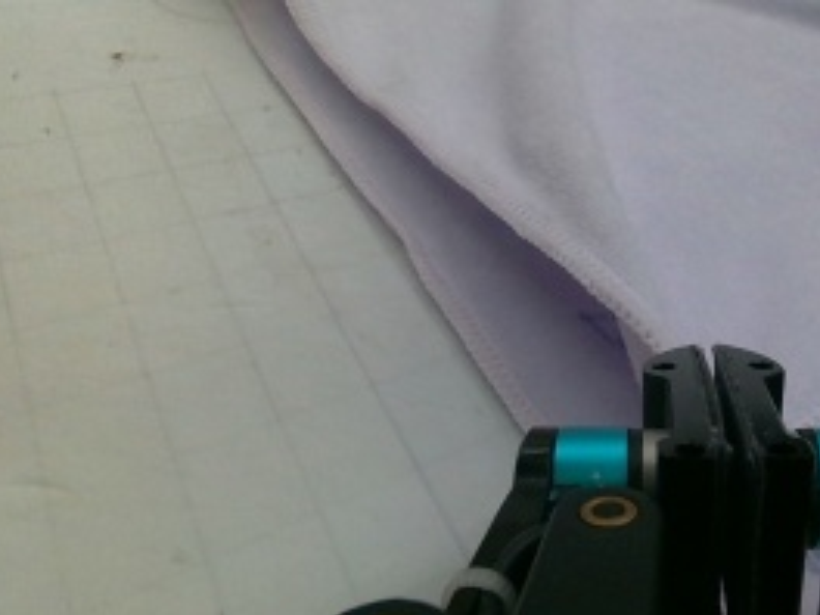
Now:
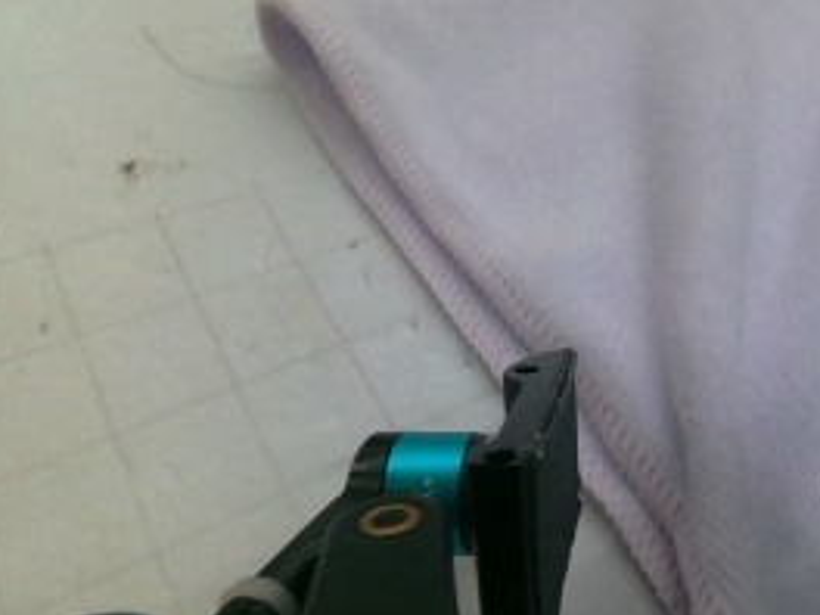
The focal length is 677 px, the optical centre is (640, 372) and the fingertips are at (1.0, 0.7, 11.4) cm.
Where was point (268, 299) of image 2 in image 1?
[201, 130]
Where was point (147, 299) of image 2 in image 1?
[119, 124]
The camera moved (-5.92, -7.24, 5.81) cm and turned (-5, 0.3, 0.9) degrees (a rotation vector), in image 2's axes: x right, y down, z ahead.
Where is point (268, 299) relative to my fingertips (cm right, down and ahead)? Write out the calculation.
In image 1: (201, 130)
Lens distortion: small
With the camera's turn undone = (201, 130) rotated by (5, -0.3, -0.9) degrees = (176, 67)
Parallax in y = 67 − 299 = -232 px
Pixels from centre = 67 − 372 = -305 px
Depth = (focal length × move down − pixels from centre × move ahead) / parallax = (677 × (-7.24) − (-305) × 5.81) / (-232) = (-4901.48 − (-1772.05)) / (-232) = -3129.43 / (-232) = 13.5 cm
Right of the camera = (x − centre x) × depth / focal length = (268 − 640) × 13.5 / 677 = -7.4 cm
Down from the camera = (y − centre y) × depth / focal length = (299 − 372) × 13.5 / 677 = -1.5 cm
Offset = (right, down, depth) − fingertips = (-7.4, -1.5, 13.5) − (1.0, 0.7, 11.4) = (-8.4, -2.2, 2.1) cm
Between the fingers? no
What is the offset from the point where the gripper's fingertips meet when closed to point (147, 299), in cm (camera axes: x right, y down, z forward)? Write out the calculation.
In image 1: (119, 124)
Lens distortion: small
With the camera's turn undone = (119, 124) rotated by (5, -0.3, -0.9) degrees = (90, 62)
Parallax in y = 62 − 299 = -237 px
Pixels from centre = 62 − 372 = -310 px
Depth = (focal length × move down − pixels from centre × move ahead) / parallax = (677 × (-7.24) − (-310) × 5.81) / (-237) = (-4901.48 − (-1801.1)) / (-237) = -3100.38 / (-237) = 13.1 cm
Right of the camera ≈ -9.7 cm
Down from the camera ≈ -1.4 cm
Offset = (right, down, depth) − fingertips = (-9.7, -1.4, 13.1) − (1.0, 0.7, 11.4) = (-10.7, -2.1, 1.7) cm
Between the fingers? no
